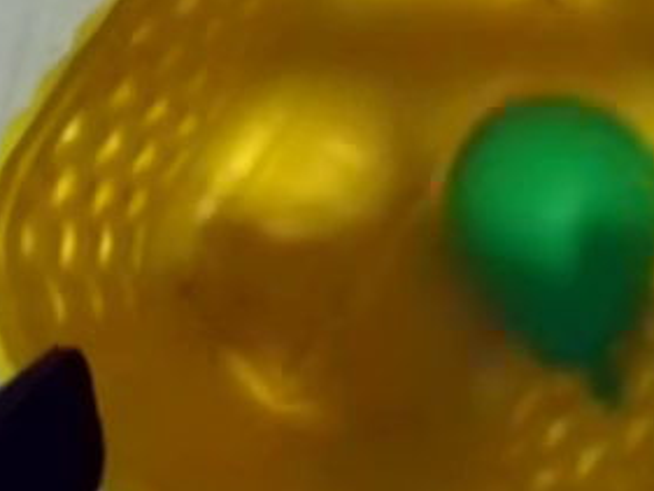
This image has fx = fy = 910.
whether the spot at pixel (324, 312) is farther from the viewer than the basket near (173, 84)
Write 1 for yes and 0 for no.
1

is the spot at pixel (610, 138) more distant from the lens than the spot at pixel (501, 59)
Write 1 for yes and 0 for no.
0

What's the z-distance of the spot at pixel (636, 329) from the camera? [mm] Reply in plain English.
About 252 millimeters.

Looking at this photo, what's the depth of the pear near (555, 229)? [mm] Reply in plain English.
232 millimeters, roughly.

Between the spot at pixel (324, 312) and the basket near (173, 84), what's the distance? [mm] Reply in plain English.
Around 90 millimeters.

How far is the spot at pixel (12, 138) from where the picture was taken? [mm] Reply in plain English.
I'd say 190 millimeters.

